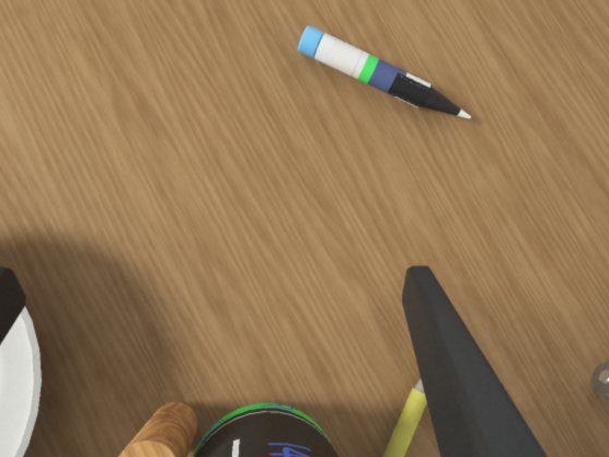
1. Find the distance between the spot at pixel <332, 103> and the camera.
around 25.3 cm
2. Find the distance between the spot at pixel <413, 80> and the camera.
around 24.6 cm
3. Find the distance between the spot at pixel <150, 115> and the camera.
around 23.8 cm
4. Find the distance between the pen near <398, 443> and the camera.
around 21.7 cm
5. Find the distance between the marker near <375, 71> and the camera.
around 24.4 cm
